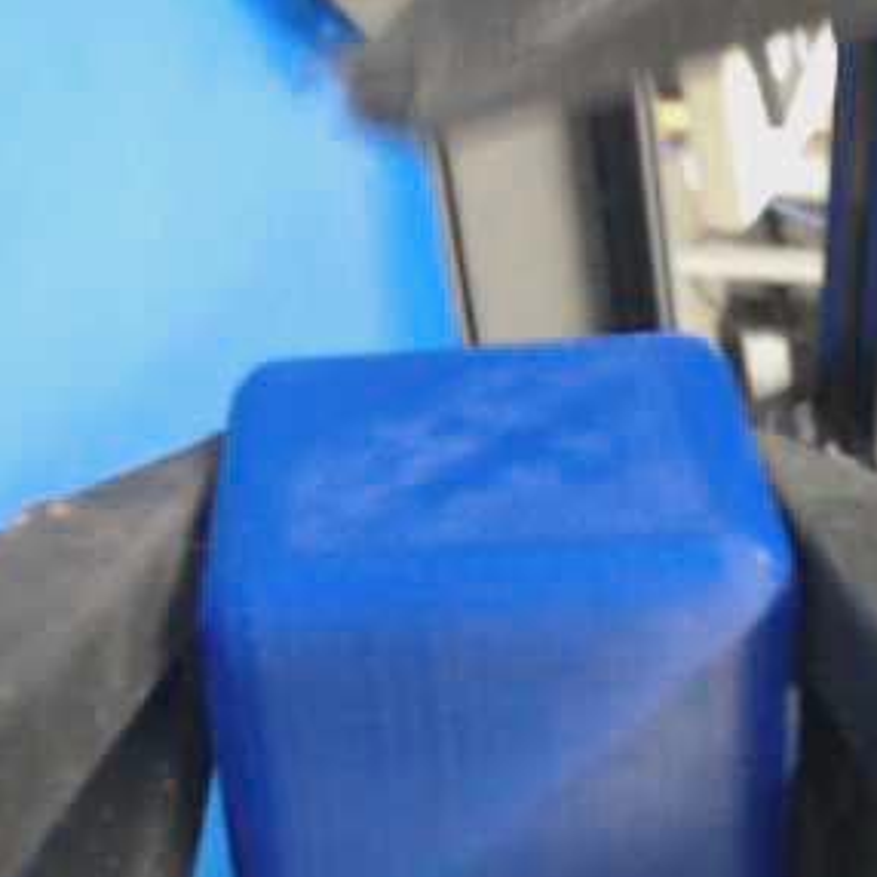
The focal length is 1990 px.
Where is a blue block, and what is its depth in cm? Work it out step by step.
Location: (498, 679)
Opposite edges: (206, 708), (796, 668)
Span in the image = √((796 - 206)² + (708 - 668)²) = 591 px
Real span ≈ 3.7 cm
Depth = focal length · real span / span in the image = 1990 · 3.7 / 591 = 12.5 cm
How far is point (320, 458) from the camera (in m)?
0.131
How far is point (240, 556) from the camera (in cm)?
12.4
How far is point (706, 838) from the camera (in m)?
0.126
